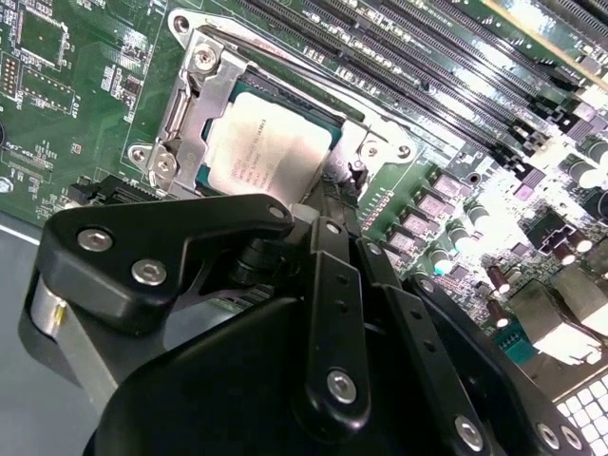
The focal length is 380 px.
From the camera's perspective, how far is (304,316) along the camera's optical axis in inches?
3.11

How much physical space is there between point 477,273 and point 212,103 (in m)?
0.140

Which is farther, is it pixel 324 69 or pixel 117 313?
pixel 324 69

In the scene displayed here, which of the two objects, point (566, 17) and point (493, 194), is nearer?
point (566, 17)

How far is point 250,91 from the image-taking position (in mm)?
136

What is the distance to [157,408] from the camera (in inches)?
2.12

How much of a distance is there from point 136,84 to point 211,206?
78 mm

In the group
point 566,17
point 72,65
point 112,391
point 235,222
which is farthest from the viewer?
point 72,65

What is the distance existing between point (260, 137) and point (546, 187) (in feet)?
0.387

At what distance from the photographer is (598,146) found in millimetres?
141

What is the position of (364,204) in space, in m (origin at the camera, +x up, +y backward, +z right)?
(0.009, -0.164, 0.027)

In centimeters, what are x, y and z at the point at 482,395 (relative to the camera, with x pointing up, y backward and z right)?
(-4.2, -9.2, 4.4)

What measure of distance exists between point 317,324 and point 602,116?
0.140 metres

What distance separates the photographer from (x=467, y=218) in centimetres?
16.3

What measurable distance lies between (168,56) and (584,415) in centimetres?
22.0

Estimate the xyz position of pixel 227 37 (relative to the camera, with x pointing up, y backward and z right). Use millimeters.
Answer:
(66, -130, -26)

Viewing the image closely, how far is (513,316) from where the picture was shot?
0.191 meters

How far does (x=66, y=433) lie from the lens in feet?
0.803

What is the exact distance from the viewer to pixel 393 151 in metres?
0.148

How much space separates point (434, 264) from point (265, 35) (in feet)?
0.383

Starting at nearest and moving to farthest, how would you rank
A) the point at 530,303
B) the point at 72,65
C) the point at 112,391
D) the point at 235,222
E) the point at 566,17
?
1. the point at 112,391
2. the point at 235,222
3. the point at 566,17
4. the point at 72,65
5. the point at 530,303

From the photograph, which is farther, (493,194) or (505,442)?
(493,194)

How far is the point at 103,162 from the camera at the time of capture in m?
0.162
